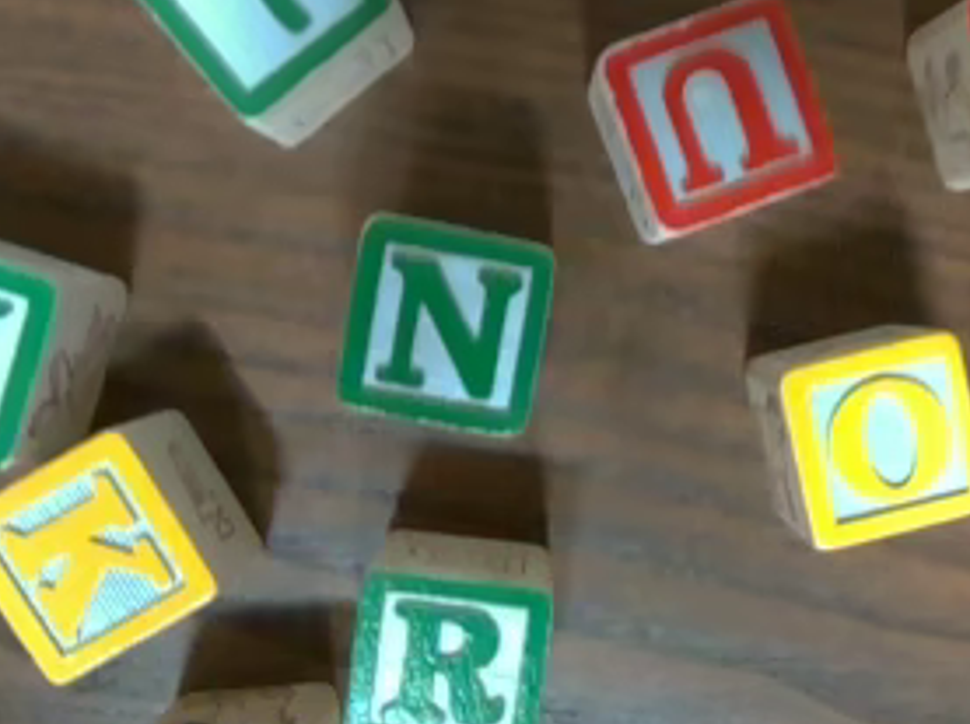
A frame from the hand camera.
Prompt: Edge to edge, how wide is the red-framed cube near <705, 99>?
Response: about 3.3 cm

